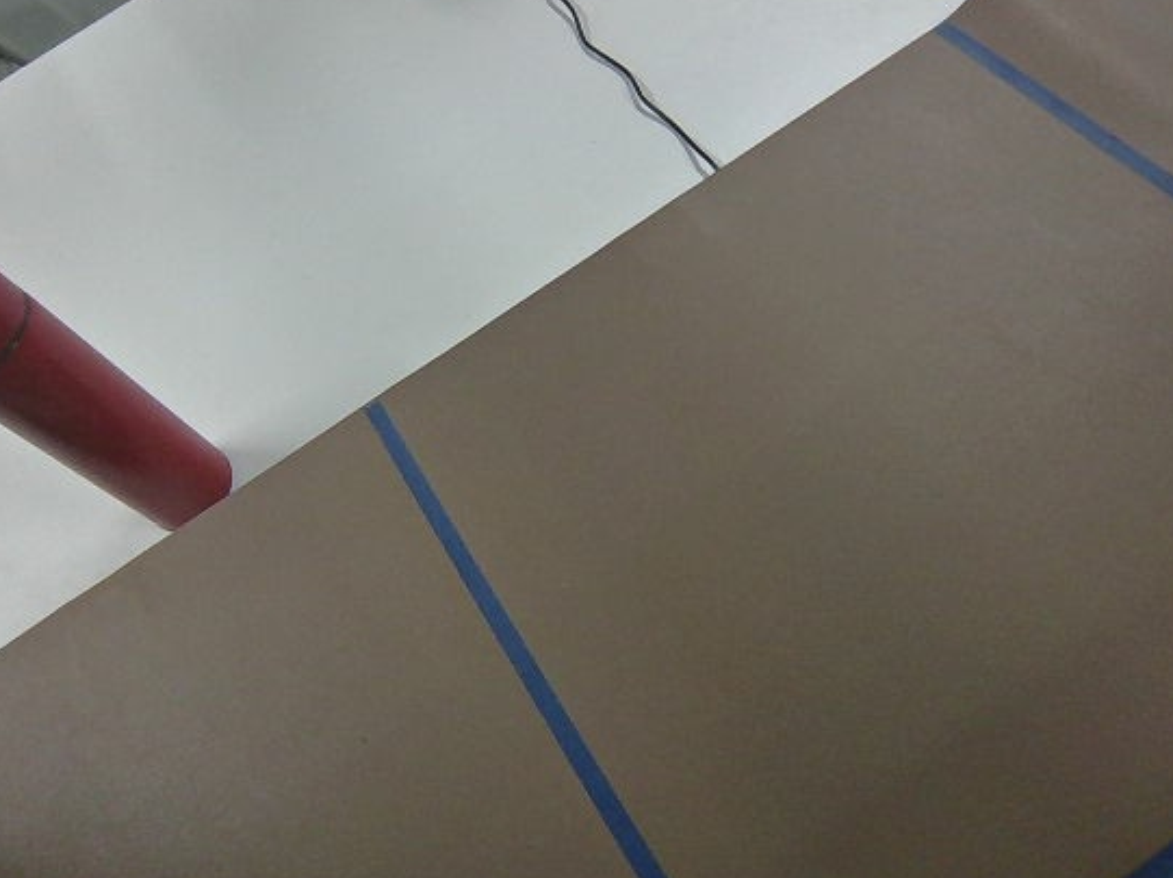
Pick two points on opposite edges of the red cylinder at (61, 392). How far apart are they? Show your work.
Physical size ~ 6.3 cm
Opposite edges: (26, 438), (94, 352)
Size in pixels = sqrt((94 - 26)**2 + (438 - 352)**2) = 110 px
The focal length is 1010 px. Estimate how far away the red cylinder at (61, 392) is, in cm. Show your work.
Depth = focal length * physical size / size in pixels = 1010 * 6.3 / 110 = 57.8 cm
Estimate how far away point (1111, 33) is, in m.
0.563
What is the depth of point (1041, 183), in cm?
52.9
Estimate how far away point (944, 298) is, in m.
0.510
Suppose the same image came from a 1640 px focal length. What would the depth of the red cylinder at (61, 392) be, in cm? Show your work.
Depth = focal length * physical size / size in pixels = 1640 * 6.3 / 110 = 93.9 cm
